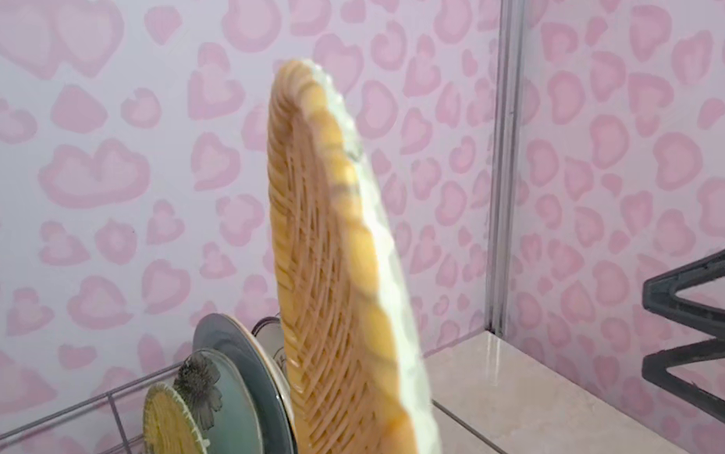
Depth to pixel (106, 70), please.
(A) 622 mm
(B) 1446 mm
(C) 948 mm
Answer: (A)
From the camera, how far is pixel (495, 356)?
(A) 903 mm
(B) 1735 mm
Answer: (A)
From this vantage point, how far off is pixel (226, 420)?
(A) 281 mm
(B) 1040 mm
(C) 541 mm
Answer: (C)
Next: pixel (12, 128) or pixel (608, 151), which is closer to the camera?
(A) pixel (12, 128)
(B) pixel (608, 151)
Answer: (A)
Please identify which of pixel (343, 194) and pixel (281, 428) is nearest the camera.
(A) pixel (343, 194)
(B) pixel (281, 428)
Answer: (A)
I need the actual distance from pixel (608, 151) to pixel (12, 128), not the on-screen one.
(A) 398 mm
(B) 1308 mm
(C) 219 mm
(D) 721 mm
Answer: (D)
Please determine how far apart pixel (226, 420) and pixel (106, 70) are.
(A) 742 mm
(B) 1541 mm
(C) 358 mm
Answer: (C)
